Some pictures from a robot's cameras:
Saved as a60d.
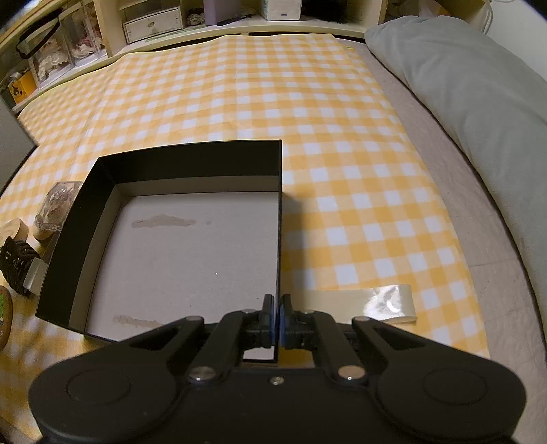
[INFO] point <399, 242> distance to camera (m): 0.24
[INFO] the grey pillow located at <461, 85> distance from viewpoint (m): 0.28
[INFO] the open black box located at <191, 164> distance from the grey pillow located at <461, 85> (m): 0.42
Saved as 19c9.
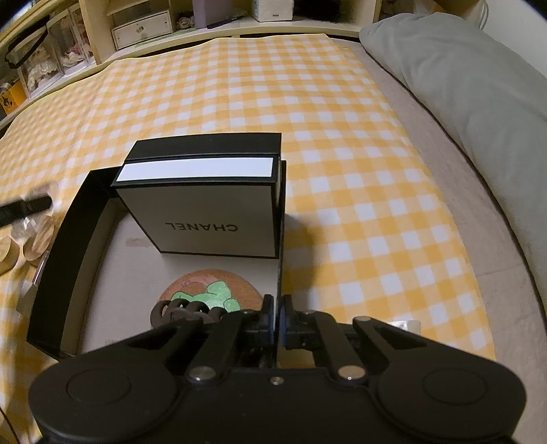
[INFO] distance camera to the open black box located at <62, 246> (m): 0.17
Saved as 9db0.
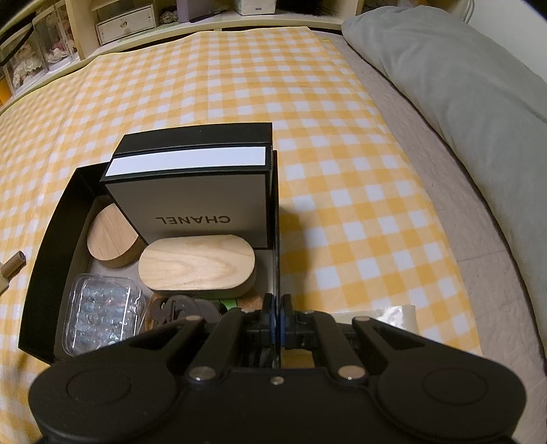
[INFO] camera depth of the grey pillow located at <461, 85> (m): 0.26
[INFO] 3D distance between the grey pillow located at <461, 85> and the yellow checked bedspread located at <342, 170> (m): 0.26
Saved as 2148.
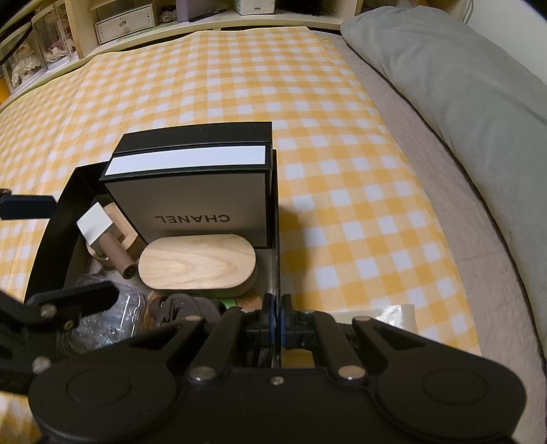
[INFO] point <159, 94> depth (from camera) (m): 0.32
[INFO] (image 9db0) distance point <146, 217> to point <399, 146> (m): 0.31
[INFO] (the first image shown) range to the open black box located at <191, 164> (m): 0.23
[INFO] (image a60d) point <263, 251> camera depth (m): 0.23
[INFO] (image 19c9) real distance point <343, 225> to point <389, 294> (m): 0.08
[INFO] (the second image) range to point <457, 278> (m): 0.21
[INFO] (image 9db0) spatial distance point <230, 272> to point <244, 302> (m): 0.03
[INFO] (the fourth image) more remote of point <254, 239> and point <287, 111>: point <287, 111>
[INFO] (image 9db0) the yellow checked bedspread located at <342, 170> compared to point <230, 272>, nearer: point <230, 272>
